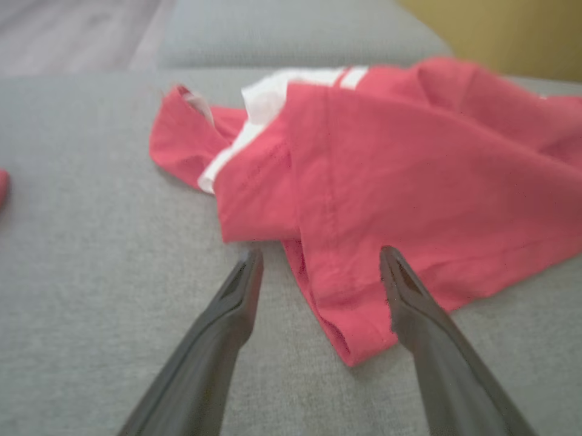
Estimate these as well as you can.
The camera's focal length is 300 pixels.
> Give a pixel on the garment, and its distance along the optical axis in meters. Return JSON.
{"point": [418, 182], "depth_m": 0.13}
